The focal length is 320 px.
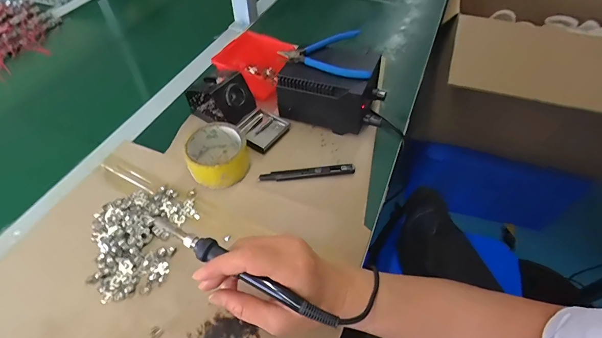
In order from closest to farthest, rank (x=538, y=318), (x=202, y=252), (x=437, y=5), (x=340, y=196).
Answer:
1. (x=202, y=252)
2. (x=538, y=318)
3. (x=340, y=196)
4. (x=437, y=5)

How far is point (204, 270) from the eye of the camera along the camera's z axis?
11.03 inches

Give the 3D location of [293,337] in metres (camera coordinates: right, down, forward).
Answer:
(-0.008, 0.179, 0.344)

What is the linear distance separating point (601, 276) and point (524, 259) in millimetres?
418

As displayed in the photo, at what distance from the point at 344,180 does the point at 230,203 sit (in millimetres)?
165

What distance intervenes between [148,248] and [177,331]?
107 mm

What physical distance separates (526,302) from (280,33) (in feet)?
3.032

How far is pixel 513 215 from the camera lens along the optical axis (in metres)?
1.278

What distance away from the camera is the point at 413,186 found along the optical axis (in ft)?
4.461

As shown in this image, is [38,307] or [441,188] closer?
[38,307]

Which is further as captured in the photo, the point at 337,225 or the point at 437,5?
the point at 437,5

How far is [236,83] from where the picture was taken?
50.3 centimetres

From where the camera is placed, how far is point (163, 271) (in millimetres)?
387

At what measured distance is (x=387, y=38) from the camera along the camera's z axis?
2.685 feet

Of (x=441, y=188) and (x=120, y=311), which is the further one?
(x=441, y=188)

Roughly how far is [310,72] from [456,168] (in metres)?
0.910

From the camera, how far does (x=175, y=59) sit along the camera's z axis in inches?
71.92

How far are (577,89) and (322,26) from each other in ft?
2.487

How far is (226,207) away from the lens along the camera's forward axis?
0.445 meters

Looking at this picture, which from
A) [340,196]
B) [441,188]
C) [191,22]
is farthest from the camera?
[191,22]

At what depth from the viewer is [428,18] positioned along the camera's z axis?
30.03 inches

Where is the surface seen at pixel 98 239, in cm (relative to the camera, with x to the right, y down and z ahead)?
(-25.2, 8.8, 40.5)

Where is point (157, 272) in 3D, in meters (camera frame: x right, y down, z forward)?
(-0.170, 0.123, 0.384)
